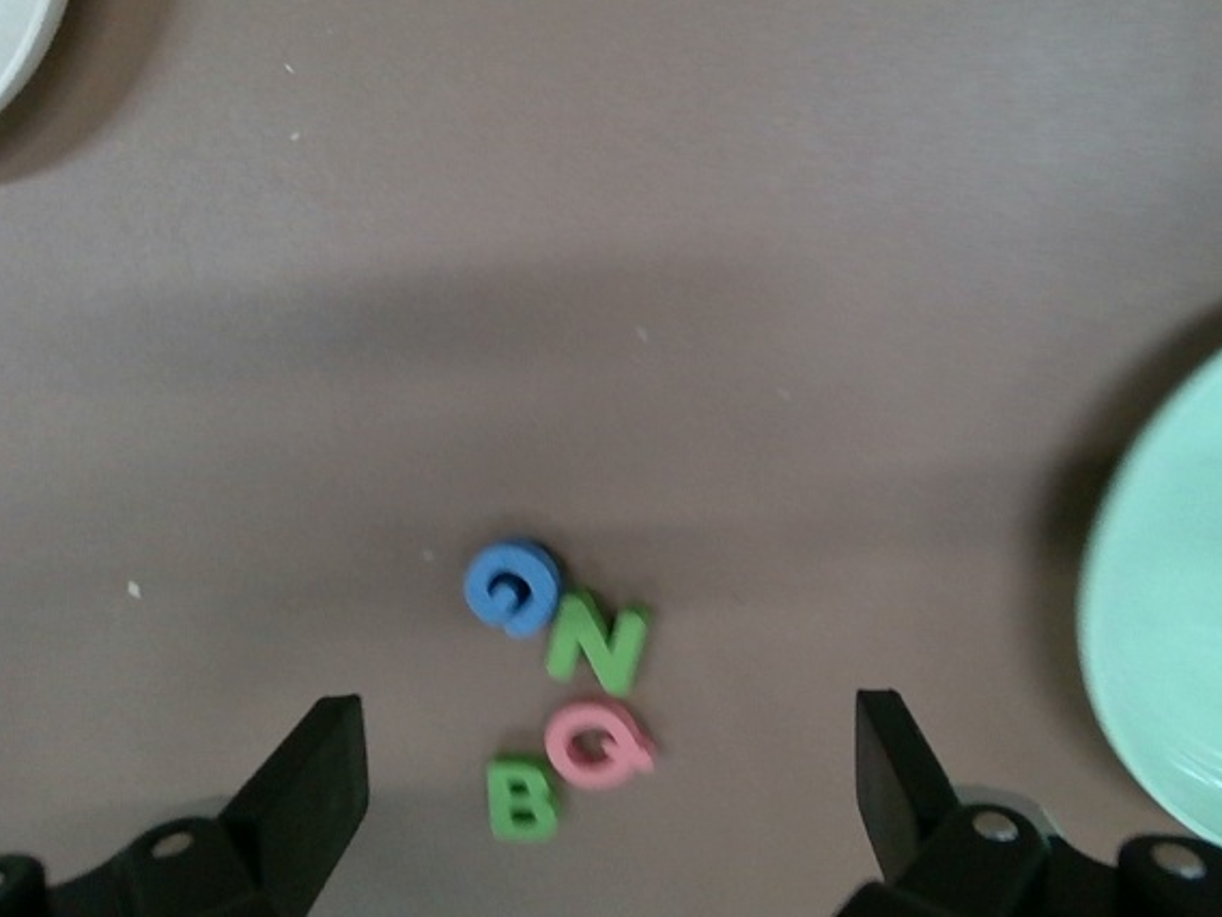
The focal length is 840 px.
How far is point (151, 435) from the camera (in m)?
0.289
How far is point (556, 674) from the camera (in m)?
0.289
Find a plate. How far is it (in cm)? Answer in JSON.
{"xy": [1212, 614], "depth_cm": 26.8}
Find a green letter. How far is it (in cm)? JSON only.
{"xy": [581, 631], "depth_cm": 28.5}
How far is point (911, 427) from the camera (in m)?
0.266
